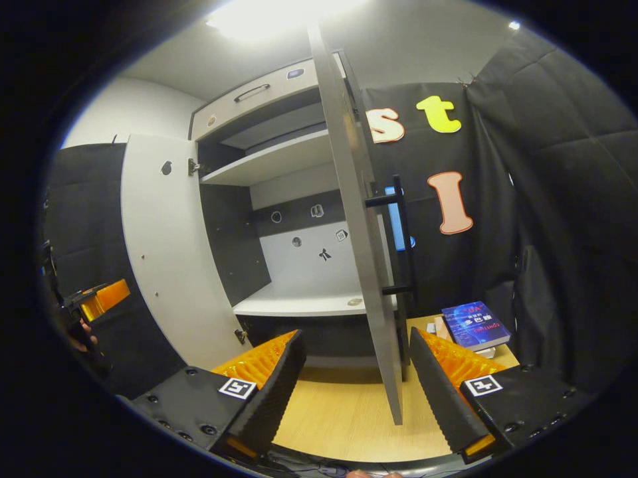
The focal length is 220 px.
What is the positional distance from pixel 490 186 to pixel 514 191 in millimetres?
130

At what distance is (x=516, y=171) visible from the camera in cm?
56.8

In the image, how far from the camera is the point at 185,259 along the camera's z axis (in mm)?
513

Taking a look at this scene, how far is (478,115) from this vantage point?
2.231 ft

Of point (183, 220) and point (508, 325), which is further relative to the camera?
point (508, 325)

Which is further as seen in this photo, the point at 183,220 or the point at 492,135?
the point at 492,135

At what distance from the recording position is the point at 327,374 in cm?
63.0

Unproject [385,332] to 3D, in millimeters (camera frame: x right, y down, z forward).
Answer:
(60, 102, 177)

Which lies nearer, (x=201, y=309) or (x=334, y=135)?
(x=334, y=135)

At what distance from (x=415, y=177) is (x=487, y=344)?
797 mm

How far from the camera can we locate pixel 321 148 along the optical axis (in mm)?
470

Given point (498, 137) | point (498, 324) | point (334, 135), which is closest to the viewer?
point (334, 135)

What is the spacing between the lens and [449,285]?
85.2 cm

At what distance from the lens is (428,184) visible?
32.26 inches

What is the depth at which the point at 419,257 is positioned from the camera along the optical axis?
86.1 centimetres

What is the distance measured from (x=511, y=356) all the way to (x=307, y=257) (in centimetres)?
83.3

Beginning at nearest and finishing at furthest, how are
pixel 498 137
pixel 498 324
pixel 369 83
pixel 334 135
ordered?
pixel 334 135
pixel 498 324
pixel 498 137
pixel 369 83

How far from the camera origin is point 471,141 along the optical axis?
0.735m

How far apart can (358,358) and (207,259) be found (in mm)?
596

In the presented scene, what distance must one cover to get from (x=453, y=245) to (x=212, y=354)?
1062 millimetres

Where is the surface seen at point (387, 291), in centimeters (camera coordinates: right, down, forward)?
(6.5, 5.9, 19.5)

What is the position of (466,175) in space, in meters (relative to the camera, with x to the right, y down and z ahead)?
(0.660, -0.344, 0.770)

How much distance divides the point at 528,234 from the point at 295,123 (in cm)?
106.9
